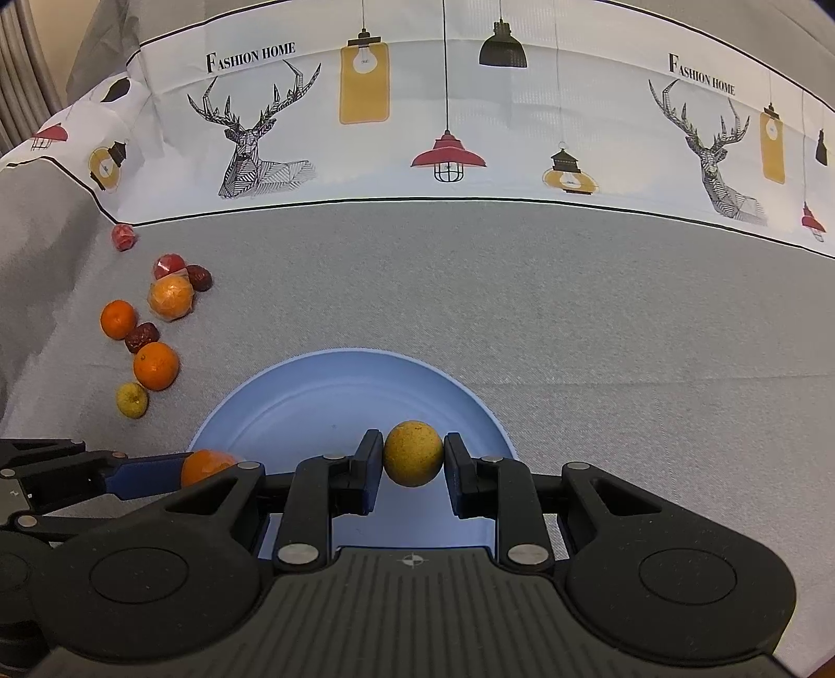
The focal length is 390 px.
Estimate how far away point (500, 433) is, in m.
0.21
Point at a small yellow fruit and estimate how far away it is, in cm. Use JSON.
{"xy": [413, 452], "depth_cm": 13.3}
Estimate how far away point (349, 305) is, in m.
0.30
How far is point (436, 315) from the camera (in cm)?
29.1
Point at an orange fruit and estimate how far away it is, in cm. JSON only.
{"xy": [155, 363], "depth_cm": 24.6}
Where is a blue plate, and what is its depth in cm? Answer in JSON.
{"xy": [311, 403], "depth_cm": 24.4}
